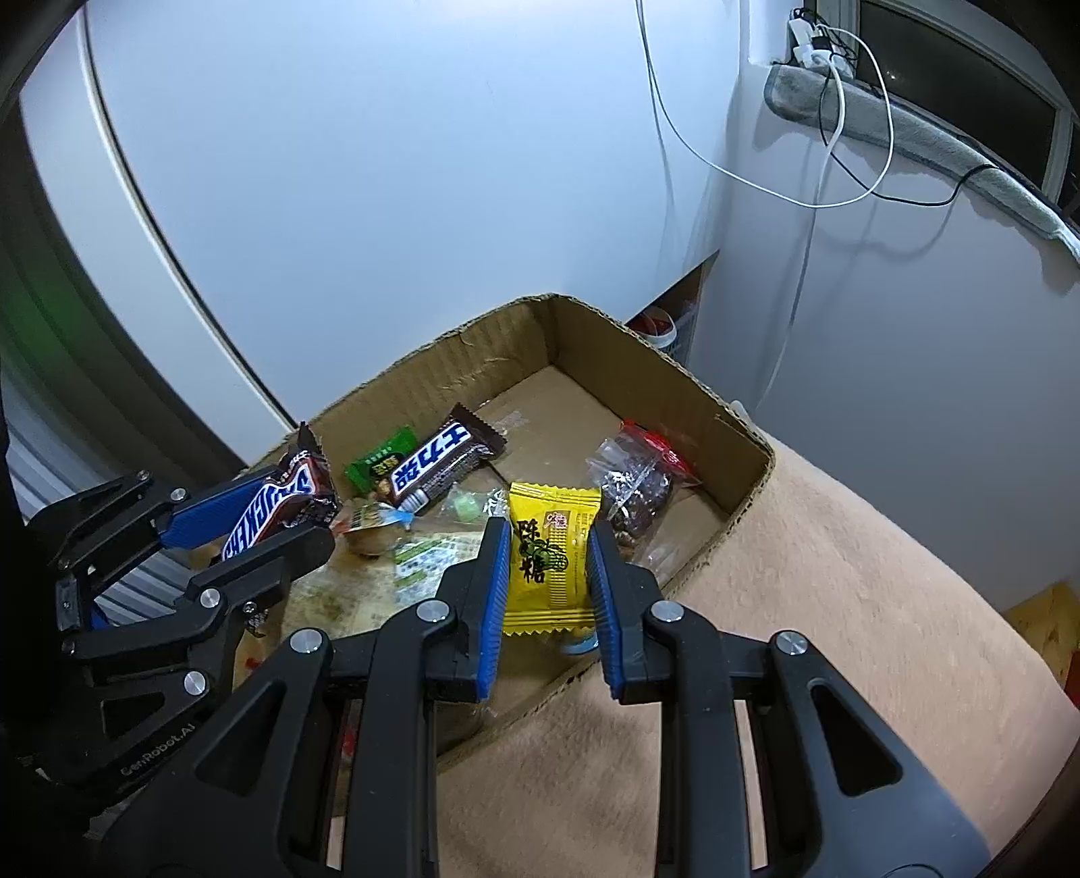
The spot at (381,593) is 4 cm above the bed.
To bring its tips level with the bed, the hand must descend 8 cm.
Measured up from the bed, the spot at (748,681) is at 12 cm.
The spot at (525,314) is 5 cm above the bed.
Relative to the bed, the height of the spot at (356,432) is 4 cm.
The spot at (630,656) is 12 cm above the bed.
